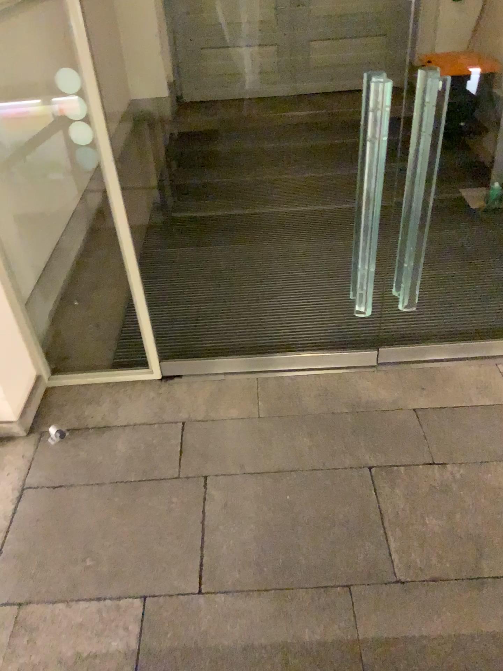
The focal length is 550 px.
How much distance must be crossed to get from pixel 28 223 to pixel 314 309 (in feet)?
6.10

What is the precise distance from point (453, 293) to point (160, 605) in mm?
2627

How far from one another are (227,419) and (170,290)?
1384mm

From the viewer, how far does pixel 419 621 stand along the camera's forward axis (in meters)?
2.03

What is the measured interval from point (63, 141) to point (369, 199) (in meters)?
2.56

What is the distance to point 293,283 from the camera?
3.91 meters

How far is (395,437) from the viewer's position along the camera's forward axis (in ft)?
9.00

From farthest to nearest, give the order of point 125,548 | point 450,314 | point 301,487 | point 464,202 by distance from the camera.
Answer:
point 464,202, point 450,314, point 301,487, point 125,548

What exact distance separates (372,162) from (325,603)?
188 cm

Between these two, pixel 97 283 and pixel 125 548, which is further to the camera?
pixel 97 283

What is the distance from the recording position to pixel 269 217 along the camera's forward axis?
187 inches

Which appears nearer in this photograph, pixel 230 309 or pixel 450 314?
pixel 450 314

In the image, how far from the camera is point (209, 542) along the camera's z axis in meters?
2.33

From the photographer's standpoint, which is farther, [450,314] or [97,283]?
[97,283]

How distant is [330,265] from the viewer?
4.09 meters

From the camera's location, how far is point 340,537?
7.60 feet

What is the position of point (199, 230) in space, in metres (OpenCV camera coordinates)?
(-0.43, -0.81, 4.60)

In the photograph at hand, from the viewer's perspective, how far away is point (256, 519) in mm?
2408

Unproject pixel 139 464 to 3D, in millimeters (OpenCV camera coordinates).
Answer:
(-544, 662, 2697)

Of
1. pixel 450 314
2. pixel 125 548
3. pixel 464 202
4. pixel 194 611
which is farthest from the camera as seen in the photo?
pixel 464 202

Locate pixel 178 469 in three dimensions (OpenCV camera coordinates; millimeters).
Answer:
(-347, 677, 2658)

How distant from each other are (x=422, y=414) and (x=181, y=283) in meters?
1.99

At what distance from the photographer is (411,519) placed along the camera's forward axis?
2369 millimetres
